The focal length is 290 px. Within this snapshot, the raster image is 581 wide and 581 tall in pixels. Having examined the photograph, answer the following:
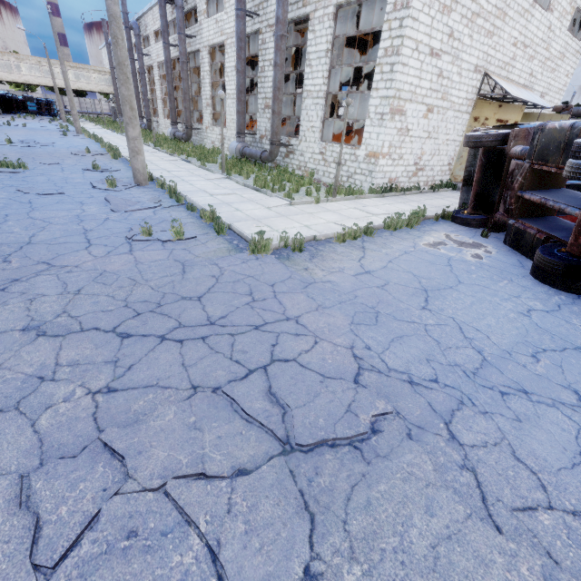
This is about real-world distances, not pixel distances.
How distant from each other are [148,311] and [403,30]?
12.9 meters

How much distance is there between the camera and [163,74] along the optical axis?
31.8 metres

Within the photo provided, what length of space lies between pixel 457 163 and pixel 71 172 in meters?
18.7

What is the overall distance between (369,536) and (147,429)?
1.89 metres

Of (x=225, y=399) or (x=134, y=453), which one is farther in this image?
(x=225, y=399)

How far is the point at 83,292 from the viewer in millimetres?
4316

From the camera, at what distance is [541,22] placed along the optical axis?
1482 centimetres

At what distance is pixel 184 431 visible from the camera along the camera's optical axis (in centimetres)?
251

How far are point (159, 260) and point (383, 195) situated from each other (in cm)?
1032

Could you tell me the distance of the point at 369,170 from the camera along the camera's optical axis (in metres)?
12.7

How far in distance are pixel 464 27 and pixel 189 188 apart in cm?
1287

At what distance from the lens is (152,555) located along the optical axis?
70.1 inches

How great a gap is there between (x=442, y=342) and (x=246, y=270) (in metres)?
3.40

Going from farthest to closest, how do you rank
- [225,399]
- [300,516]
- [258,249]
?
[258,249], [225,399], [300,516]

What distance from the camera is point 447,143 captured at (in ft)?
48.1

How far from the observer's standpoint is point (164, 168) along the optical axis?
1454cm

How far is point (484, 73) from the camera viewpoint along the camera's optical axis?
45.5ft

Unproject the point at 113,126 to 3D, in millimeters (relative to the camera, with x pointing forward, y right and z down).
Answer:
(38750, -23674, -21857)

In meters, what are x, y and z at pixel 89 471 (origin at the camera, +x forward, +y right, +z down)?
(2.18, -1.51, 1.36)

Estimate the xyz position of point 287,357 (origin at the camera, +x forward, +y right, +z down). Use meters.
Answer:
(3.49, -0.04, 0.80)

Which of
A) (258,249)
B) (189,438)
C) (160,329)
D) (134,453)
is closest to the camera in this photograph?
(134,453)

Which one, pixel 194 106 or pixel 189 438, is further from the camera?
pixel 194 106

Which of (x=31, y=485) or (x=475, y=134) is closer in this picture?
(x=31, y=485)
